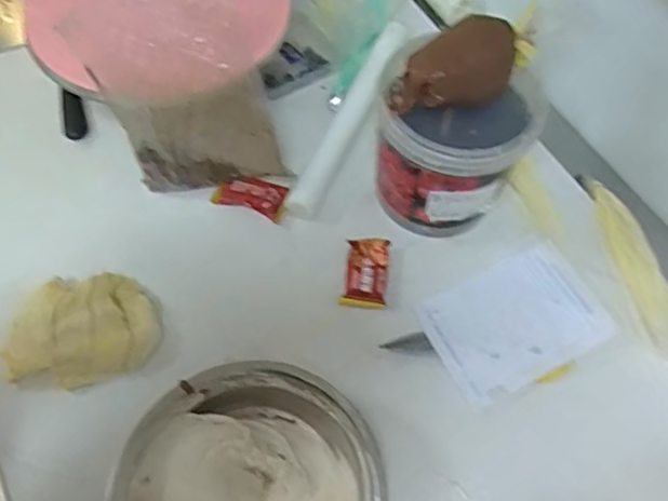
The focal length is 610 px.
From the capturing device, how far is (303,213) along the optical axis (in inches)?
28.44

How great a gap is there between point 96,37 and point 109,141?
0.224m

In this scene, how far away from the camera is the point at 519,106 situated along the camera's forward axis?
1.995ft

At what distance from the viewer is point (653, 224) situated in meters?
0.755

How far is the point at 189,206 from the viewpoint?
2.433ft

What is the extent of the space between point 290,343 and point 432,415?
17.0 centimetres

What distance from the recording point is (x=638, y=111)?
27.21 inches

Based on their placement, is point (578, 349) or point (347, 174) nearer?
point (578, 349)

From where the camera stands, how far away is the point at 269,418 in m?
0.595

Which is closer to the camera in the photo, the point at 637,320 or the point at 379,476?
the point at 379,476

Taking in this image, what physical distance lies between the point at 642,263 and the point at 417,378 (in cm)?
30.1

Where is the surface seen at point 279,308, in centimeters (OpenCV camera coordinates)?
(-6.2, 6.6, 68.6)

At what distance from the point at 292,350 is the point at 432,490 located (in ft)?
0.664

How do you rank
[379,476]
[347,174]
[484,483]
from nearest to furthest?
[379,476] → [484,483] → [347,174]

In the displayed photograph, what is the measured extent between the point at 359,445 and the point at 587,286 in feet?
1.095

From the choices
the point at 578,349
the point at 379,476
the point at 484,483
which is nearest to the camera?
the point at 379,476

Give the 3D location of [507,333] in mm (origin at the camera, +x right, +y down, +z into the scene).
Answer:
(188, 90, 657)

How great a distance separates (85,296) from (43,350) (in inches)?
2.56

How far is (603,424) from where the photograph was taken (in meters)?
0.607

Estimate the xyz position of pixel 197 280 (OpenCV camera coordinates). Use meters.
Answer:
(-0.159, 0.035, 0.704)

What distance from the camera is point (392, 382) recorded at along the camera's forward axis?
64.1cm

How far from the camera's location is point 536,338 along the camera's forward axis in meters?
0.654

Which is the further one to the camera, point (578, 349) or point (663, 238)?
point (663, 238)
